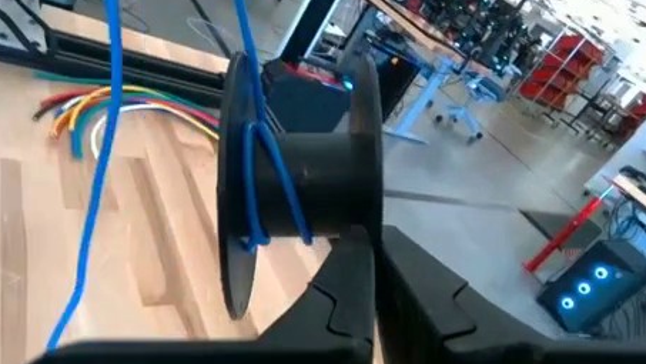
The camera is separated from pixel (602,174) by 5360 mm.
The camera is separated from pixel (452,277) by 76 mm.
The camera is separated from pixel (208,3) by 3805 mm.
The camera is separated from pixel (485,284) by 2446 mm.
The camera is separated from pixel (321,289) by 71 mm.
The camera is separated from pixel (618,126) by 5469 mm.
